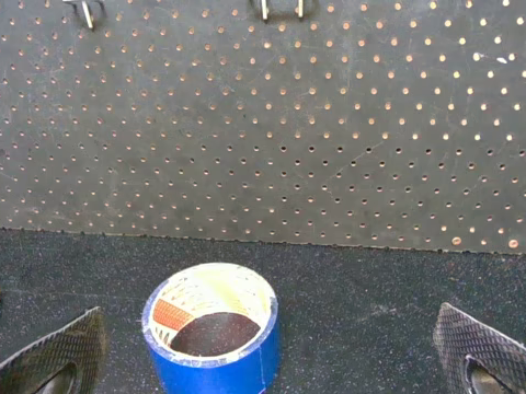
[request] From the camera's point of view, which way should the gripper move to get away from the tape, left or right?
[reply] Right.
[request] To get the tape closer to the gripper, should someone slide it left or right in the camera image?
[reply] Right.
